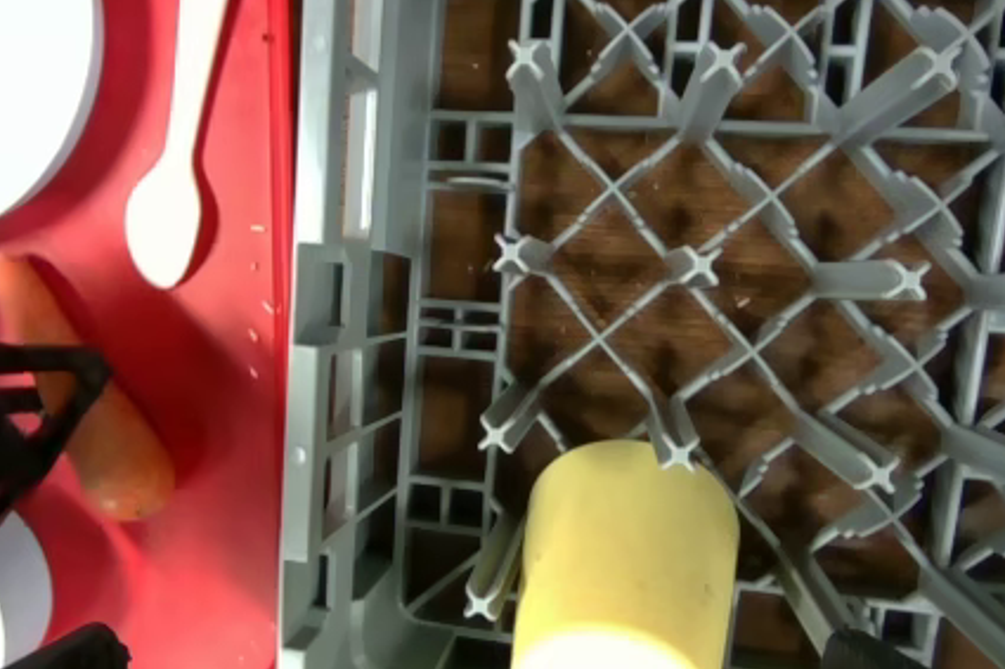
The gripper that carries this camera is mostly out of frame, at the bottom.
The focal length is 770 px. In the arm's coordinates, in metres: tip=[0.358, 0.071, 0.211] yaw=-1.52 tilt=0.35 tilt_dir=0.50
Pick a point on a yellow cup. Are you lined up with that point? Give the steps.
Yellow cup: pixel (623, 599)
Going straight down, the gripper lands at: (559, 410)
Error right in the image ≈ 0.023 m
Error up in the image ≈ -0.036 m
Image right, in the arm's axes = (cos(yaw), sin(yaw)) = (cos(-1.52), sin(-1.52)) = (0.051, -0.999)
Image up, in the arm's axes = (-sin(yaw), cos(yaw)) = (0.999, 0.051)
Move = error right × image right + error up × image up = 0.023 × (0.051, -0.999) + (-0.036) × (0.999, 0.051) = (-0.035, -0.025) m
New position = tip + move = (0.358, 0.071) + (-0.035, -0.025) = (0.323, 0.046) m
Distance to move = √((-0.035)² + (-0.025)²) = 0.043 m
Lined up (within 0.02 m)? 0.043 ≥ 0.02, so no
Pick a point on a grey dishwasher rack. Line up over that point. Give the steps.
Grey dishwasher rack: pixel (788, 268)
Going straight down, the gripper lands at: (559, 410)
Error right in the image ≈ 0.084 m
Error up in the image ≈ 0.057 m
Image right, in the arm's axes = (cos(yaw), sin(yaw)) = (cos(-1.52), sin(-1.52)) = (0.051, -0.999)
Image up, in the arm's axes = (-sin(yaw), cos(yaw)) = (0.999, 0.051)
Move = error right × image right + error up × image up = 0.084 × (0.051, -0.999) + 0.057 × (0.999, 0.051) = (0.061, -0.081) m
New position = tip + move = (0.358, 0.071) + (0.061, -0.081) = (0.419, -0.010) m
Distance to move = √(0.061² + (-0.081)²) = 0.101 m
Lined up already (within 0.02 m)? 0.101 ≥ 0.02, so no
